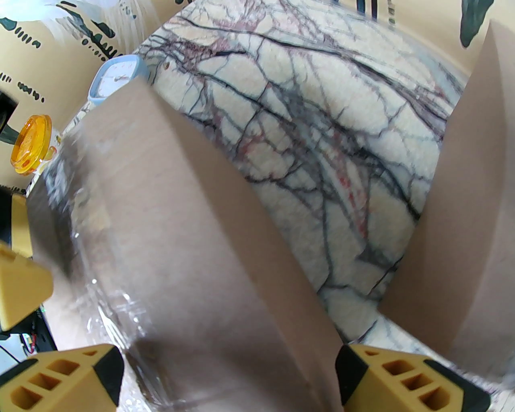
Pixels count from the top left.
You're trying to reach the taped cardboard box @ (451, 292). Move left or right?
right
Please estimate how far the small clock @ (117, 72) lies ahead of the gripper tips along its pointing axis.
0.366 metres
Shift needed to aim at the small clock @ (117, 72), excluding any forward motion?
left 0.186 metres, up 0.113 metres
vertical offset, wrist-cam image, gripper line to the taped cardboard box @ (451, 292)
up 0.009 metres
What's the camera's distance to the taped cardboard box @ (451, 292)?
0.088 metres
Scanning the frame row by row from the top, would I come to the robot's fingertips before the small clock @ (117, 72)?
no
